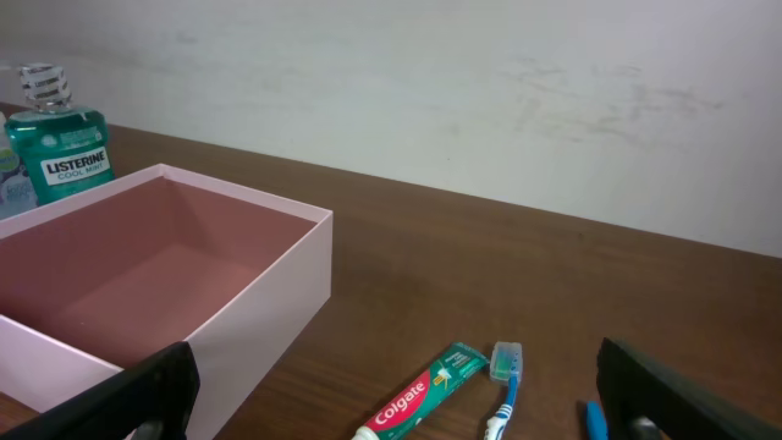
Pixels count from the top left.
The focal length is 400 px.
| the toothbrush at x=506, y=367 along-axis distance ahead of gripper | 161 millimetres |
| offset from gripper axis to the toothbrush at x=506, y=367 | right: 92 millimetres / down: 162 millimetres |
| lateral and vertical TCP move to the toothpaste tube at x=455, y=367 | right: 50 millimetres / down: 157 millimetres |
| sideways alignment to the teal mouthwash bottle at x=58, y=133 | left: 307 millimetres |
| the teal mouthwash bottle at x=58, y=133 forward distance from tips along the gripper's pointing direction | 289 millimetres |
